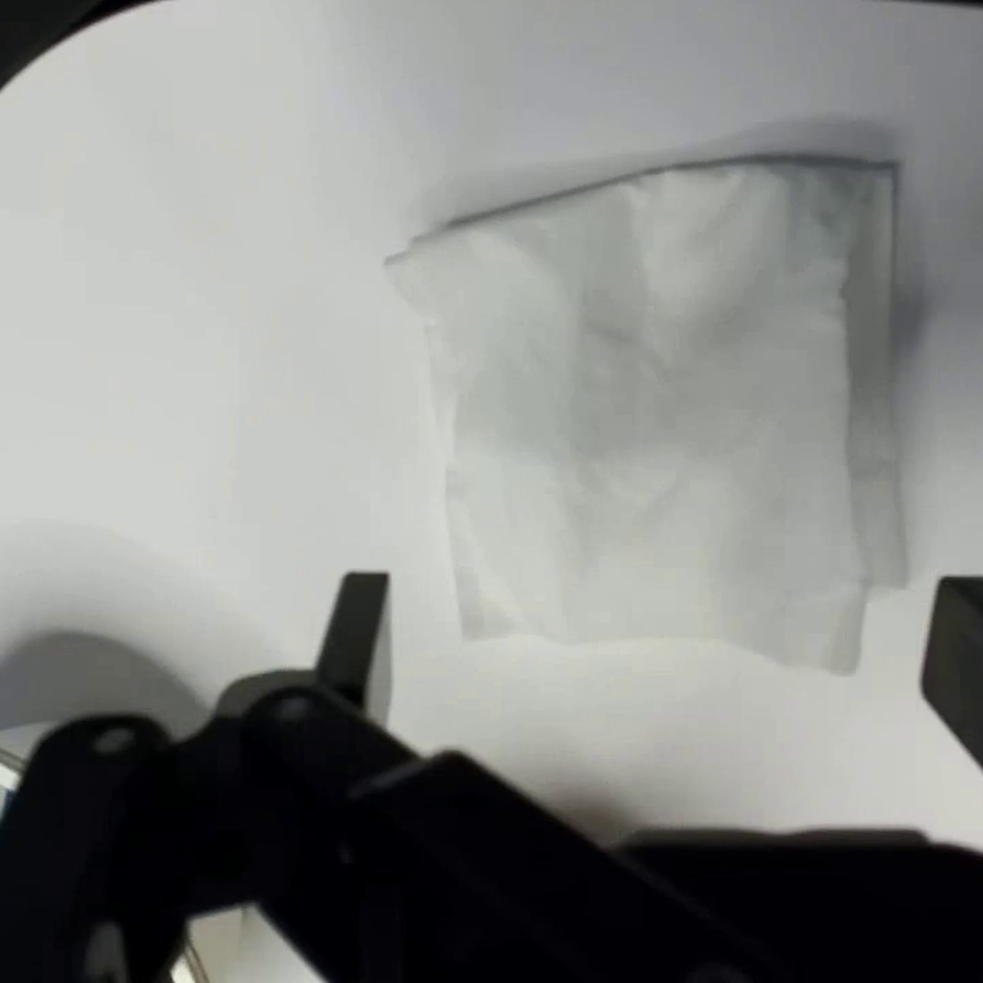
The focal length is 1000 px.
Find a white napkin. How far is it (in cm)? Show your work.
Location: (654, 309)
Endpoints: (639, 177), (653, 637)
Apparent size = sqrt((653 - 639)^2 + (637 - 177)^2) = 460 px
Actual size: about 11.2 cm
Distance = focal length * actual size / apparent size = 1000 * 11.2 / 460 = 24.3 cm
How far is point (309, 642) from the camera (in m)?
0.298
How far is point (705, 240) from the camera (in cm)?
21.7
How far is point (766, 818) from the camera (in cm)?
26.1
